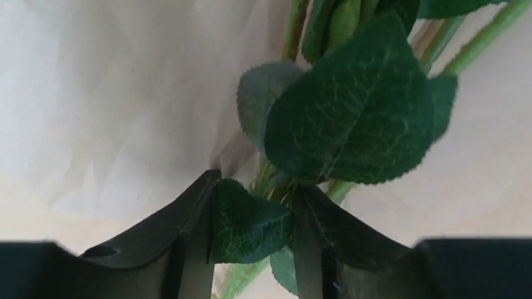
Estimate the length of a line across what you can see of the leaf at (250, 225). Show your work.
Physical size ≈ 2.1 cm
Edges: (250, 262), (251, 193)
Size in pixels = √((251 − 250)² + (262 − 193)²) = 69 px
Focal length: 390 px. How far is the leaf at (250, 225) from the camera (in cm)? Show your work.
Distance = focal length × physical size / size in pixels = 390 × 2.1 / 69 = 11.9 cm
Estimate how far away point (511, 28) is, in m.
0.111
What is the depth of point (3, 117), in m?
0.129
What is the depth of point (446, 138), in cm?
13.4
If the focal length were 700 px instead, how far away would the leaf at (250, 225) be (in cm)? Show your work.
Distance = focal length × physical size / size in pixels = 700 × 2.1 / 69 = 21.3 cm
